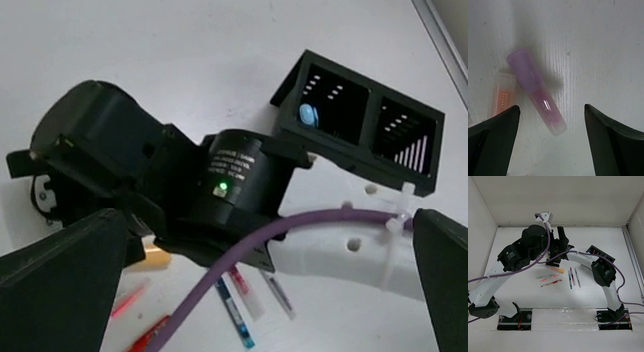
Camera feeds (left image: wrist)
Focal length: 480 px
Distance from the claw tips to the black compartmented box located at [364, 116] is estimated at 0.402 metres.
